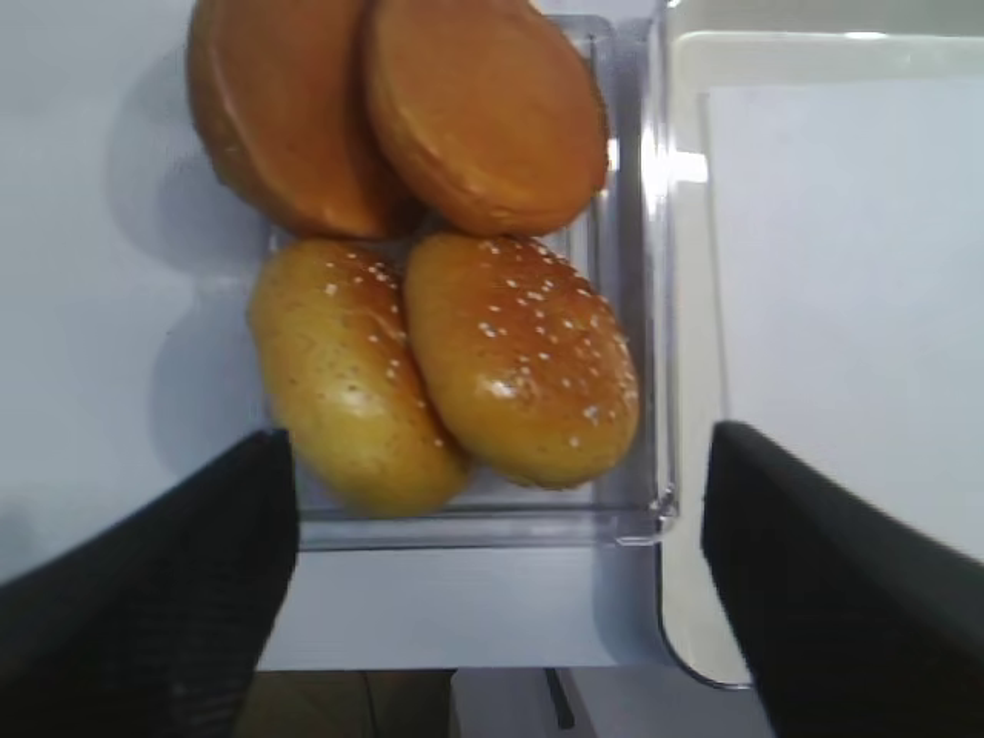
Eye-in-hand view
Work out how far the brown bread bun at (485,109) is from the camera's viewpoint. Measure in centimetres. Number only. 23.6
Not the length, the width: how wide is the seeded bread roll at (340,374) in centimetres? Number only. 4.0
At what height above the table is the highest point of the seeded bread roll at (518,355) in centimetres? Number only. 8.5
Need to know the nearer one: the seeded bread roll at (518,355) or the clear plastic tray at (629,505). seeded bread roll
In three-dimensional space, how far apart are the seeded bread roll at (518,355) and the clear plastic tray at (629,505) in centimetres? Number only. 11.4
